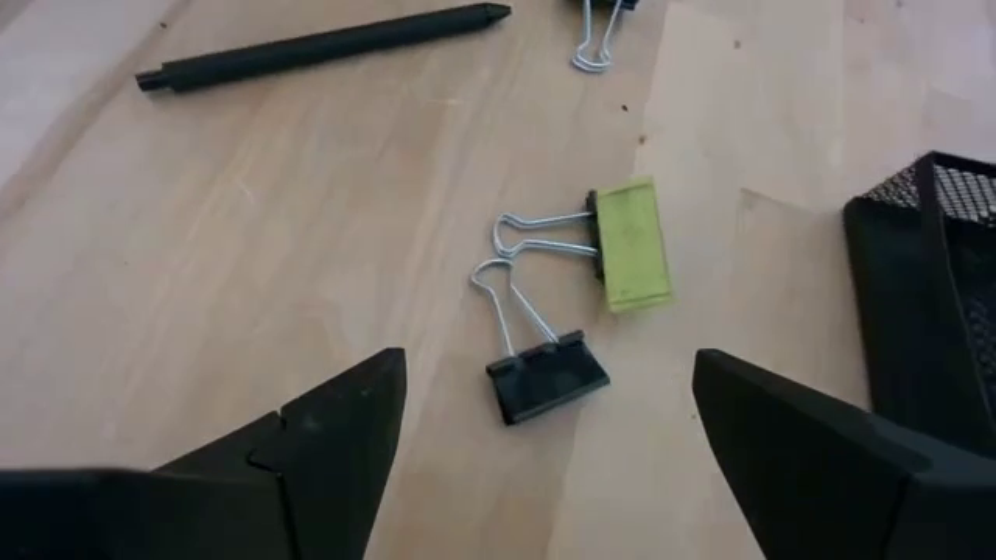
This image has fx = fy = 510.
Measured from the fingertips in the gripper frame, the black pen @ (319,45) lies 8.0 centimetres left, 7.3 centimetres up and 11.5 centimetres forward.
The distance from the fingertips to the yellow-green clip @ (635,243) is 7.4 centimetres.
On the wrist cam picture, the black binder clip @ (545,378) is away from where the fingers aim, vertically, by 2.5 centimetres down.
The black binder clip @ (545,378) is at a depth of 15.3 centimetres.
